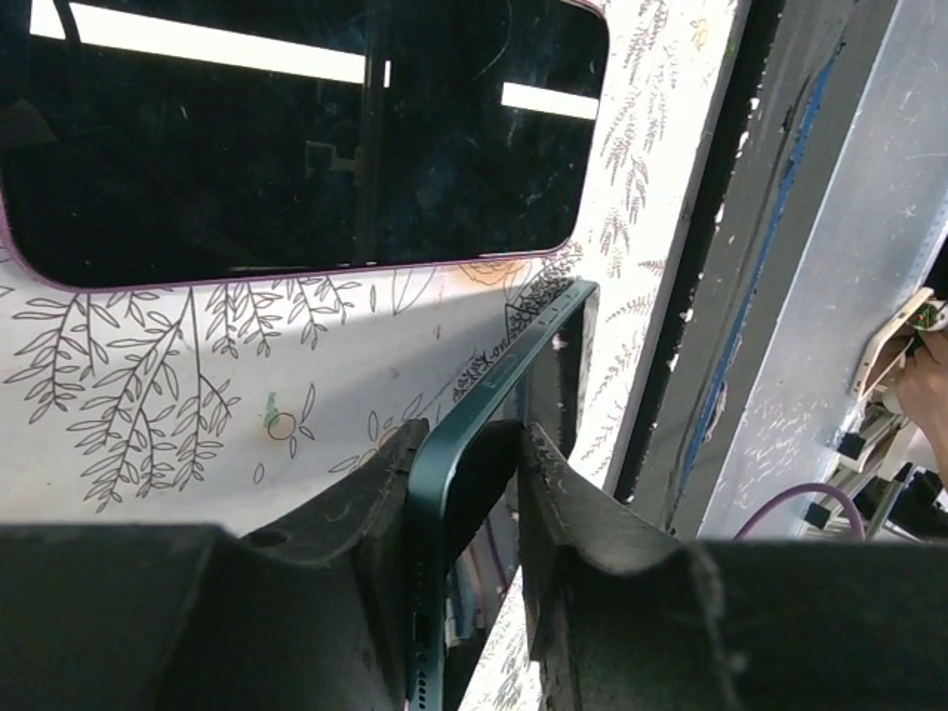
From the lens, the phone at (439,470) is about 10.4 cm away.
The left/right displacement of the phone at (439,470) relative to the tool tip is 0.4 cm left.
